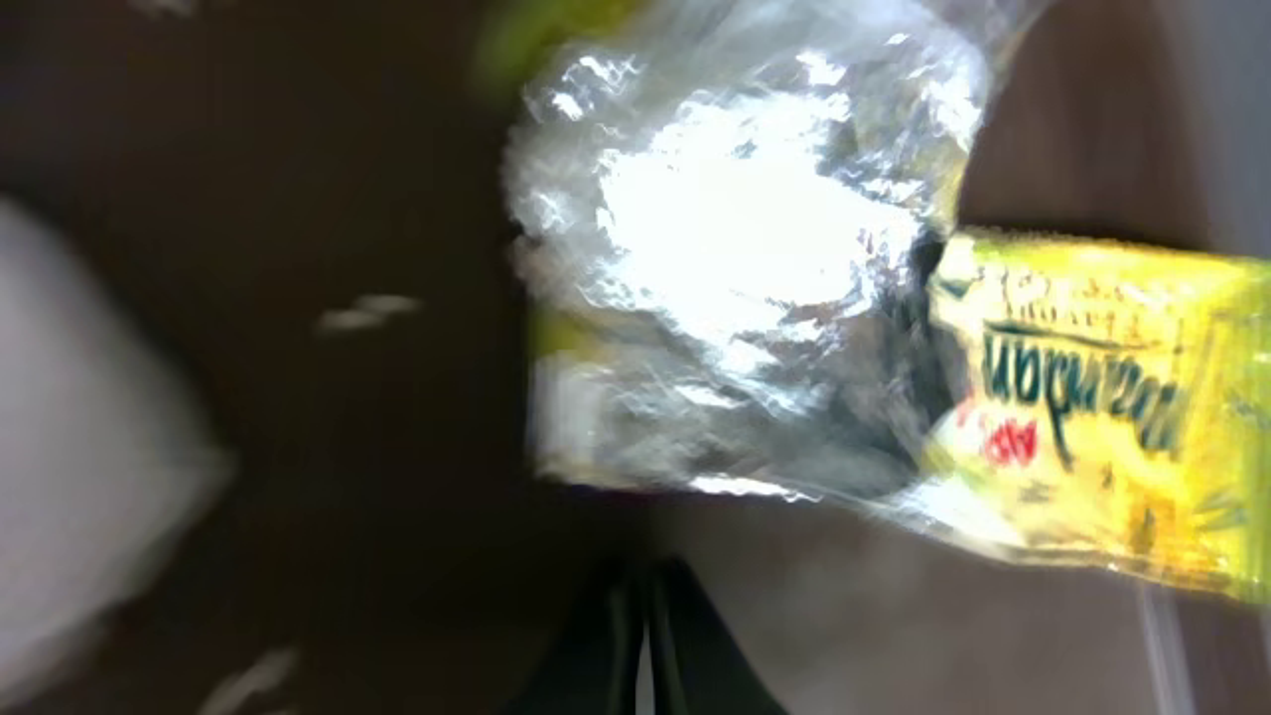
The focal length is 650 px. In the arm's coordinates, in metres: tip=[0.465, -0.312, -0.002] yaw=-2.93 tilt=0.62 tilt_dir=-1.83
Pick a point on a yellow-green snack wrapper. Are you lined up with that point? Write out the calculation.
Yellow-green snack wrapper: pixel (1101, 439)
Where the gripper would land if lowered straight down: (629, 582)
Gap right in the image ≈ 0.076 m
Gap up in the image ≈ 0.021 m
Image right, in the arm's axes = (cos(yaw), sin(yaw)) = (cos(-2.93), sin(-2.93)) = (-0.978, -0.210)
Image up, in the arm's axes = (-sin(yaw), cos(yaw)) = (0.210, -0.978)
Move = gap right · image right + gap up · image up = 0.076 · (-0.978, -0.210) + 0.021 · (0.210, -0.978) = (-0.070, -0.036) m
New position = tip + move = (0.465, -0.312) + (-0.070, -0.036) = (0.395, -0.348) m
Length of the move = √((-0.070)² + (-0.036)²) = 0.079 m
Lined up (within 0.02 m)? 0.079 ≥ 0.02, so no
